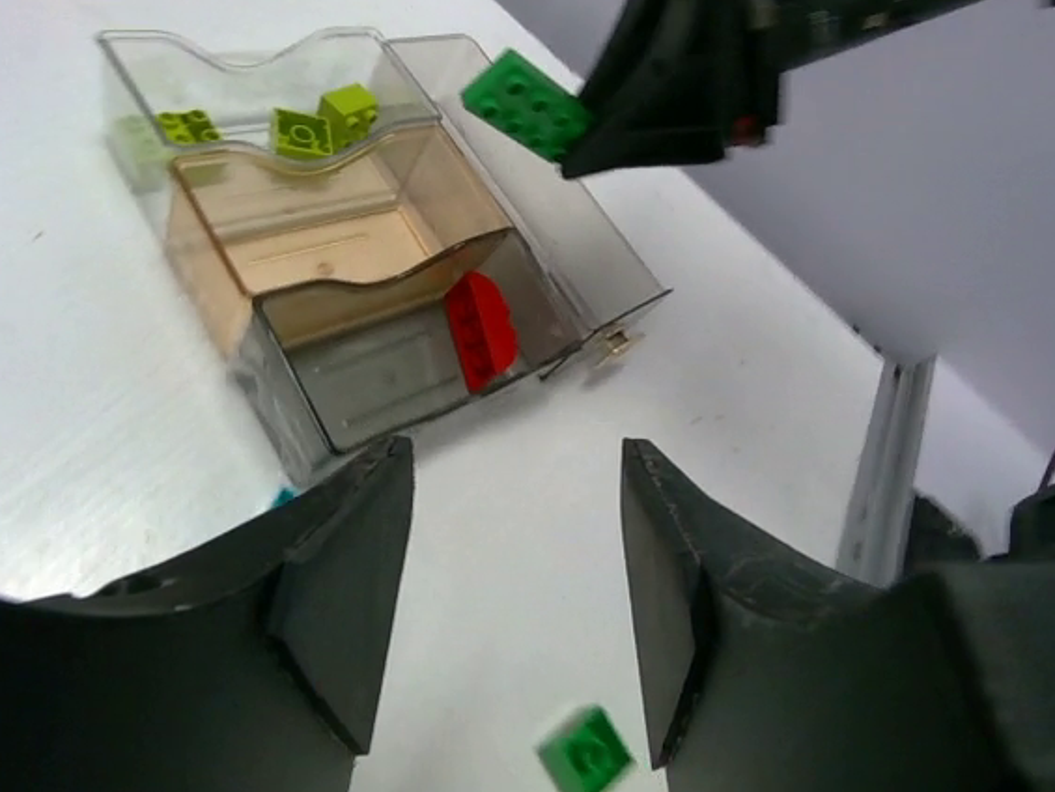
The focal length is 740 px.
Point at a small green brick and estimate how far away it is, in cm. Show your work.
Pixel: (514, 98)
Endpoints: (507, 133), (549, 78)
Size in pixels = sqrt((549 - 507)^2 + (133 - 78)^2) = 69 px
Real size: about 3.0 cm
Distance = focal length * real size / size in pixels = 740 * 3.0 / 69 = 32.2 cm
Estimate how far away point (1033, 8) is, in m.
0.53
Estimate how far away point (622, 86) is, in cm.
32.0
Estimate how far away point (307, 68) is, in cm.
43.7
